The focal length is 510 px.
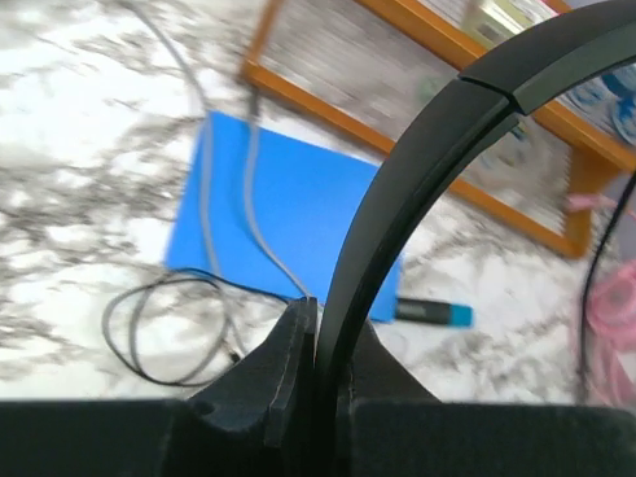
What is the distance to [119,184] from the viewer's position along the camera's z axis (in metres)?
0.448

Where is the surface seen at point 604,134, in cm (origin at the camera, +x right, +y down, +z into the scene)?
(30.5, -11.2, 52.1)

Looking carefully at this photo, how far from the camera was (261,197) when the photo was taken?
490mm

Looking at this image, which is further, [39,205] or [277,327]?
[39,205]

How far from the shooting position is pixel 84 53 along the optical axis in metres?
0.459

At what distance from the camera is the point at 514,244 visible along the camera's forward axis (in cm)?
64.3

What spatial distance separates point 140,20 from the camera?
0.488 meters

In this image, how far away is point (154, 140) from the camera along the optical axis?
0.469 metres

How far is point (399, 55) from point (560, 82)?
586 mm

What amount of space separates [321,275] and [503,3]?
29.4cm

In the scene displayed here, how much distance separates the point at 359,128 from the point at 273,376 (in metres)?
0.480

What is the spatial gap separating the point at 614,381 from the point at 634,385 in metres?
0.061

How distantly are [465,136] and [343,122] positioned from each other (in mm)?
474

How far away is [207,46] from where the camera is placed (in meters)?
0.513

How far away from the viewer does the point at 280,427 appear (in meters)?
0.063

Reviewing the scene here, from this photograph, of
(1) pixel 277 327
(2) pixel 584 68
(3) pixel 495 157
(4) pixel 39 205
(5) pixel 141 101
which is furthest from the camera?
(3) pixel 495 157

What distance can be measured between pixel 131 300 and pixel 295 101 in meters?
0.245

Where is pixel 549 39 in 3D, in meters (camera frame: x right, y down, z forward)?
(0.036, -0.031, 0.077)

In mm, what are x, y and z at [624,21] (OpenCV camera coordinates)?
(46, -32, 72)

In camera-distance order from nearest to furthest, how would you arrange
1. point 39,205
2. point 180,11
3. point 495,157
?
point 39,205
point 180,11
point 495,157

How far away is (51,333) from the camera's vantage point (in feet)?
1.317

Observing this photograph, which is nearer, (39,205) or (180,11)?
(39,205)
